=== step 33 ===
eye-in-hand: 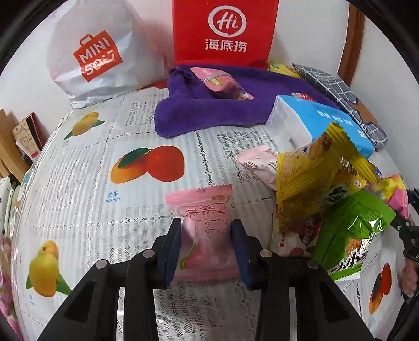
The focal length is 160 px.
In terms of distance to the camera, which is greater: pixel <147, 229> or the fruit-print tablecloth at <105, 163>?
the fruit-print tablecloth at <105, 163>
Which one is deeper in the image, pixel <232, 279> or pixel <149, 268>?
pixel <232, 279>
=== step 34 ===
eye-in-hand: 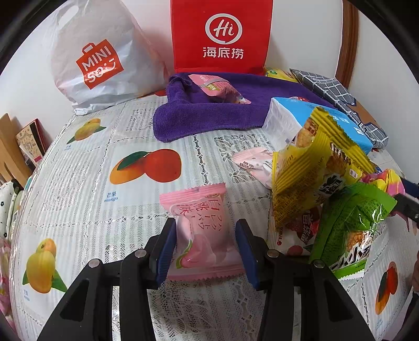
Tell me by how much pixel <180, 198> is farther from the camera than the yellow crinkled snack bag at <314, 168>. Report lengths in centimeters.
7 cm
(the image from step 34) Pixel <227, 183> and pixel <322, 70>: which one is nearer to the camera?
pixel <227, 183>
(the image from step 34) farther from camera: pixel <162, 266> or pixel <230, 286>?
pixel <230, 286>
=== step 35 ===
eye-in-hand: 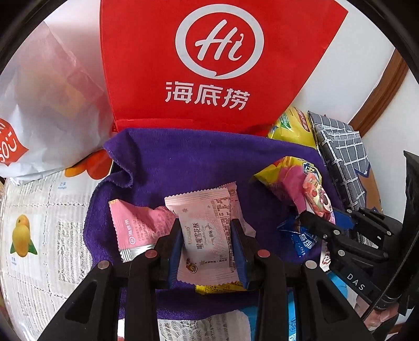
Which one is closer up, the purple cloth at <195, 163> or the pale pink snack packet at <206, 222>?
the pale pink snack packet
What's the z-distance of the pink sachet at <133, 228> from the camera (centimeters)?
12 cm
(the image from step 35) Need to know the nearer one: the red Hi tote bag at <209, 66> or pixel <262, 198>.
the red Hi tote bag at <209, 66>
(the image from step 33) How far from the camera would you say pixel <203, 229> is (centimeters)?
11 cm
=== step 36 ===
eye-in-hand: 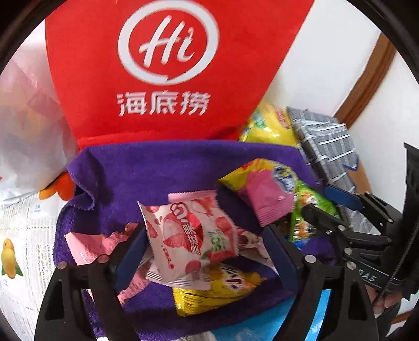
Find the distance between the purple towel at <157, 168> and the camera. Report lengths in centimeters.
20 cm
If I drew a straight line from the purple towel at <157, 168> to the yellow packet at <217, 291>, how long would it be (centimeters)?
16 cm
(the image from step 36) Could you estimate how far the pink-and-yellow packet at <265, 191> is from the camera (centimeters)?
15 cm
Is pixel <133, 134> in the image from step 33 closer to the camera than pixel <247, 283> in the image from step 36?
no
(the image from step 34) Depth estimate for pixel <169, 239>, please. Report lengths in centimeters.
9 cm
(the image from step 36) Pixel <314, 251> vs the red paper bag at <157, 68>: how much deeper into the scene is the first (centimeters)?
8 cm
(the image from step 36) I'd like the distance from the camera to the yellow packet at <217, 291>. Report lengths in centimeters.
10 cm
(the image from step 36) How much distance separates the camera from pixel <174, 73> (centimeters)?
12 cm
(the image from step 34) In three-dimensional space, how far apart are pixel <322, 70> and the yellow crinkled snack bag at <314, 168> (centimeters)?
72 cm
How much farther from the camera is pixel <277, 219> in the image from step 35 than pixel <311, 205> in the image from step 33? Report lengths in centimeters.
11 cm
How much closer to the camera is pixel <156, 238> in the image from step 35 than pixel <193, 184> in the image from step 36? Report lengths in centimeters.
9 cm
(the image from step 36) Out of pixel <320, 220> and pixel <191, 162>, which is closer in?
pixel <320, 220>
